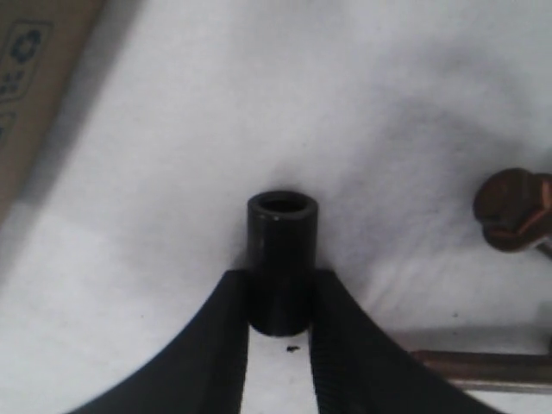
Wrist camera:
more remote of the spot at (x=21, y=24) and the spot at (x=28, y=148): the spot at (x=28, y=148)
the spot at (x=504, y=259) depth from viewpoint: 4 in
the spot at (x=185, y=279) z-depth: 5 in
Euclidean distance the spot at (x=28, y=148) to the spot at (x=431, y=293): 4 in
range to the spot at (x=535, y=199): 4 in
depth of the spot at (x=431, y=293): 5 in
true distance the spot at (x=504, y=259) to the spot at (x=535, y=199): 1 in
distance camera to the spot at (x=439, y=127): 4 in
